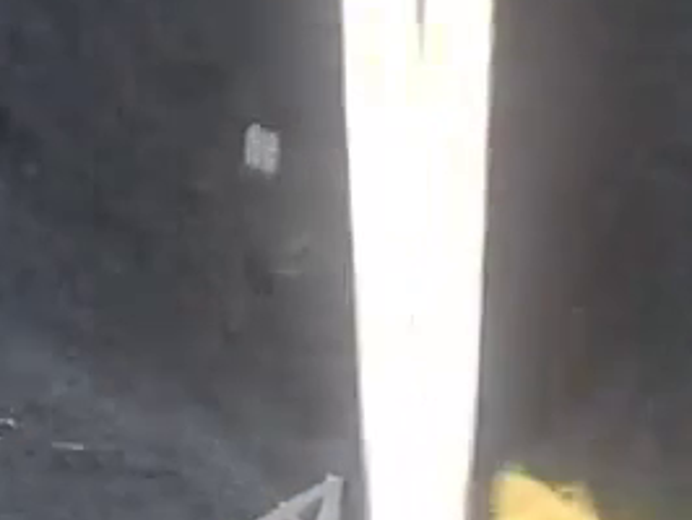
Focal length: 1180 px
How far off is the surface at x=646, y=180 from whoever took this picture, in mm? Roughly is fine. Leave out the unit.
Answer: 121
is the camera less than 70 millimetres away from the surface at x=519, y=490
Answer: nope
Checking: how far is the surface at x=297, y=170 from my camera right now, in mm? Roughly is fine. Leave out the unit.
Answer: 122
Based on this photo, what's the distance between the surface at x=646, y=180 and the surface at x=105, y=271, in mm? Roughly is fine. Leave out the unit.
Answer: 57
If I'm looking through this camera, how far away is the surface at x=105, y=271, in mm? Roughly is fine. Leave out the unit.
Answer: 128
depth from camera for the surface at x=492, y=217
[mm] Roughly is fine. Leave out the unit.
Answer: 123
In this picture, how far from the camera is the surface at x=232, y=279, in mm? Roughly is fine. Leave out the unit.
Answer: 127
